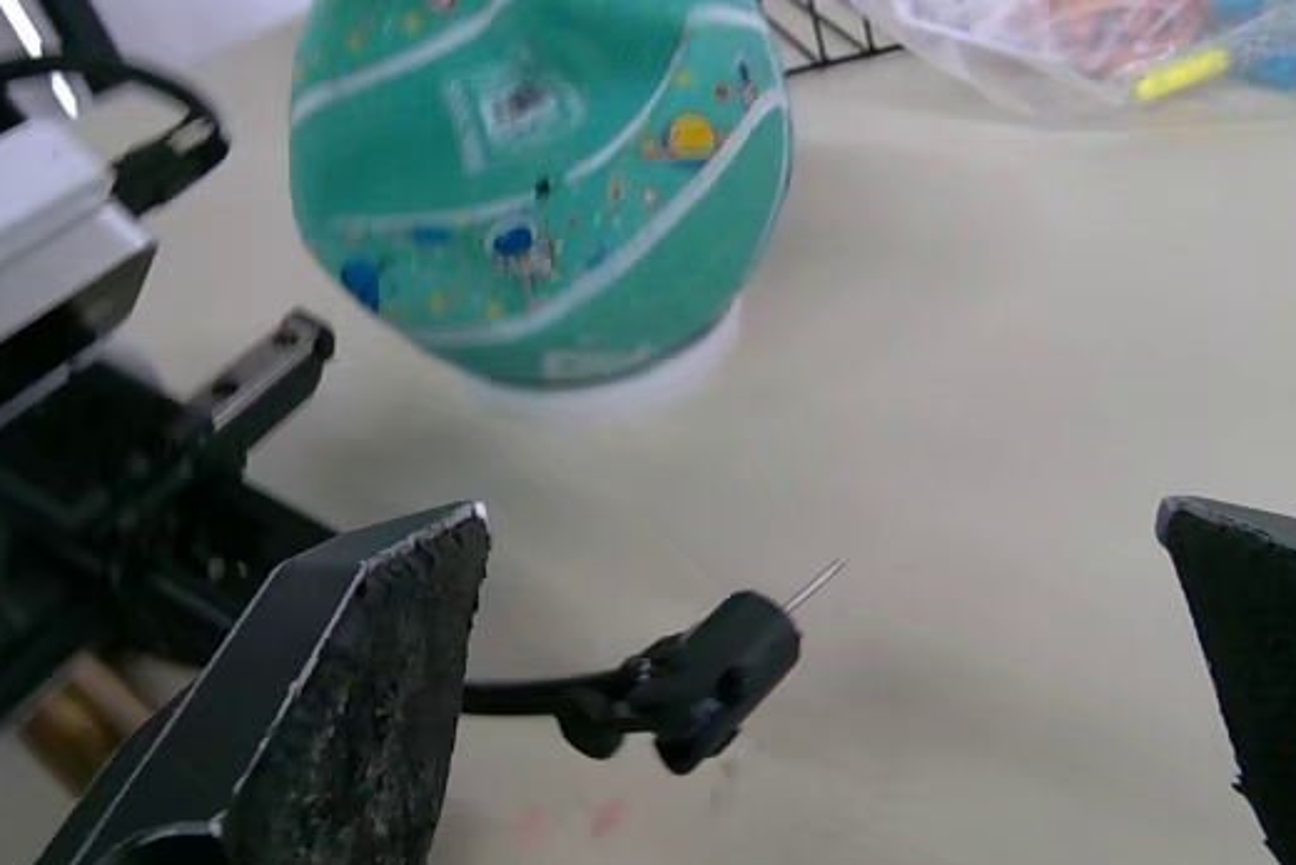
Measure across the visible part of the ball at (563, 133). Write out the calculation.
Physical size ≈ 15.2 cm
Opposite edges: (292, 133), (791, 133)
Apparent size = 791 - 292 = 499 px
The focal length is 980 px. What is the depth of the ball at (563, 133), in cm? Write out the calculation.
Distance from the camera = focal length * physical size / apparent size = 980 * 15.2 / 499 = 29.9 cm
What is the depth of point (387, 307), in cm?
29.4
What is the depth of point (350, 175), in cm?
29.1
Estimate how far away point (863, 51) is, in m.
0.548
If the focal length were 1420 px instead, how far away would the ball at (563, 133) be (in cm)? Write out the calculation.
Distance from the camera = focal length * physical size / apparent size = 1420 * 15.2 / 499 = 43.3 cm
